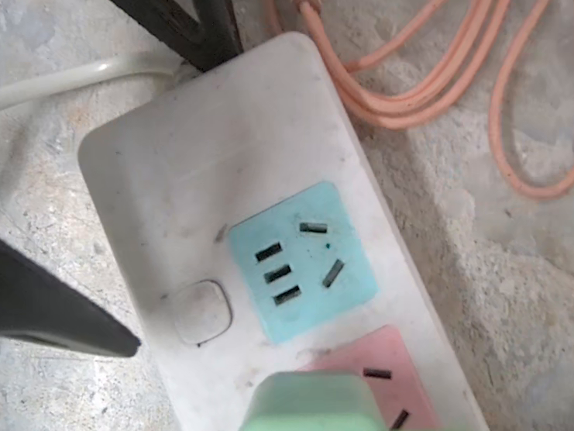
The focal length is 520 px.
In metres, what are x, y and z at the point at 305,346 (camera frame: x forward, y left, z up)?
(0.144, -0.005, -0.035)

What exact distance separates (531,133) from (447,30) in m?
0.045

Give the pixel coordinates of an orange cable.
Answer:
(541,8)

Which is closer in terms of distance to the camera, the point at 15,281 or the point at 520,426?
the point at 15,281

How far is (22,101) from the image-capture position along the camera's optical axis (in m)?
0.200

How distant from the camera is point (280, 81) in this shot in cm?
15.5

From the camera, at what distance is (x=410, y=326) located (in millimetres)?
141

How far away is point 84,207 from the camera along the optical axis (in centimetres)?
19.1

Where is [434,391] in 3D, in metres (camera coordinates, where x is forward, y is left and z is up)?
(0.137, -0.041, -0.045)

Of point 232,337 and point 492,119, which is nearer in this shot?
point 232,337

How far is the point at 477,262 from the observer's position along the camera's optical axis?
17.0cm

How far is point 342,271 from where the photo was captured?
145 mm

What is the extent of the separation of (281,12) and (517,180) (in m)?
0.100

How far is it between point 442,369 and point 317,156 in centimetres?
6.5

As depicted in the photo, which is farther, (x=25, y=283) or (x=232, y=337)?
(x=232, y=337)

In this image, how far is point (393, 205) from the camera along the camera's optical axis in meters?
0.176

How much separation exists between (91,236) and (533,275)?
152 millimetres

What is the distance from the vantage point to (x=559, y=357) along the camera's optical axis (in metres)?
0.162
